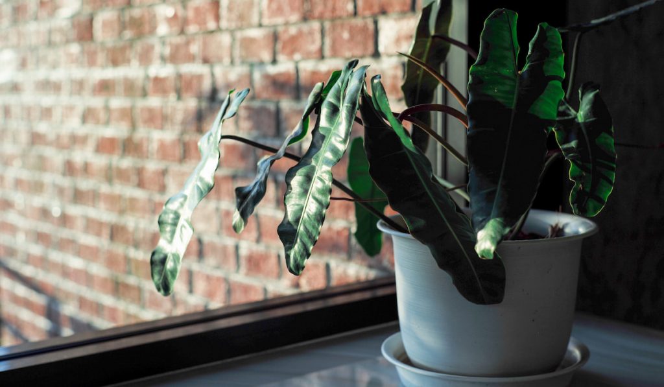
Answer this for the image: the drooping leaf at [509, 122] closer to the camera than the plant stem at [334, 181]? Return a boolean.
True
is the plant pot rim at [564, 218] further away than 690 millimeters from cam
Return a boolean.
True
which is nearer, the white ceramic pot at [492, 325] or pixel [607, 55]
white ceramic pot at [492, 325]
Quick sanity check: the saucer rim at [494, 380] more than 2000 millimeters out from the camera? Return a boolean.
False
